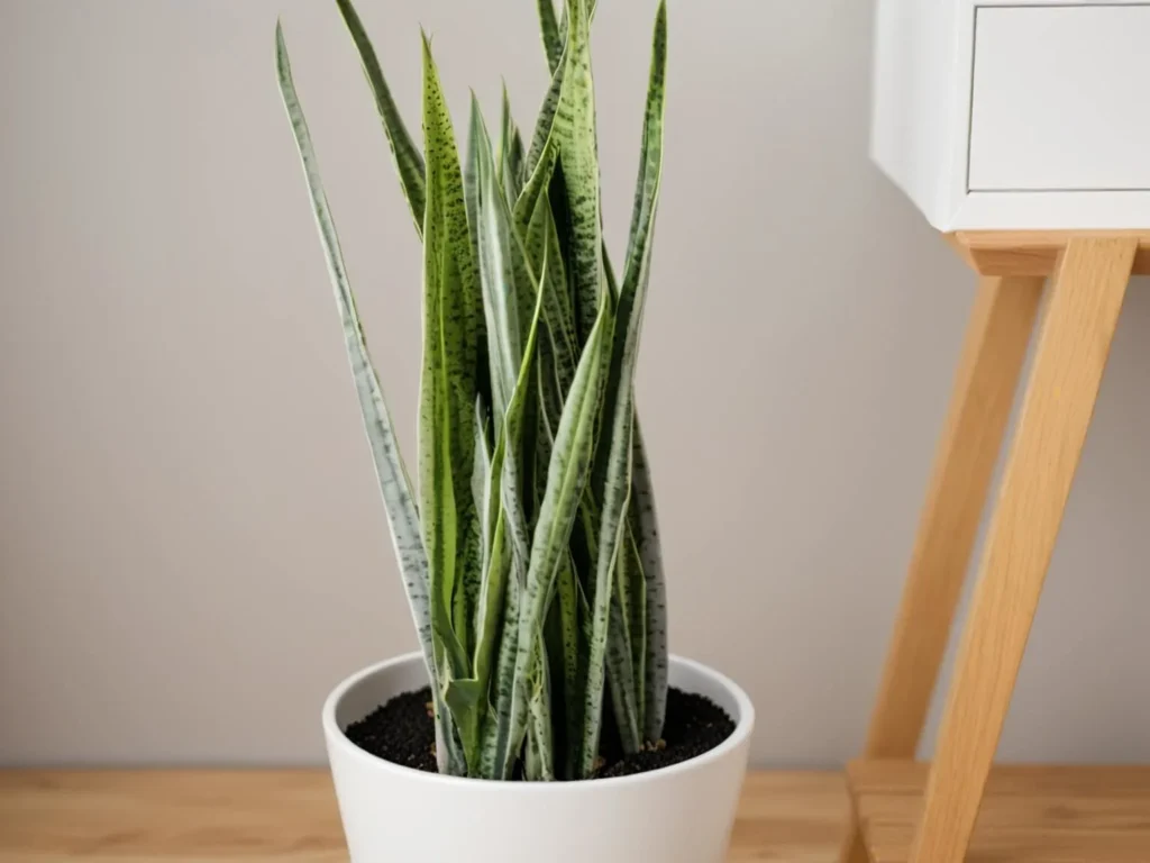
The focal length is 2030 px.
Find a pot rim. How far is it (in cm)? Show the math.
Pixel: (534, 786)
Opposite edges: (330, 741), (745, 741)
Span in the image = 745 - 330 = 415 px
True span: about 23.6 cm
Depth = focal length * true span / span in the image = 2030 * 23.6 / 415 = 115.4 cm
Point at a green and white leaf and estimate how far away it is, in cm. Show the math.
Pixel: (374, 410)
Opposite edges: (276, 30), (461, 772)
Span in the image = sqrt((461 - 276)^2 + (772 - 30)^2) = 765 px
True span: about 43.8 cm
Depth = focal length * true span / span in the image = 2030 * 43.8 / 765 = 116.2 cm
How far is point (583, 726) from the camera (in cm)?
119.3
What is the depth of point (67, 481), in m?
1.61
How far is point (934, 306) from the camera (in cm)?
155.6
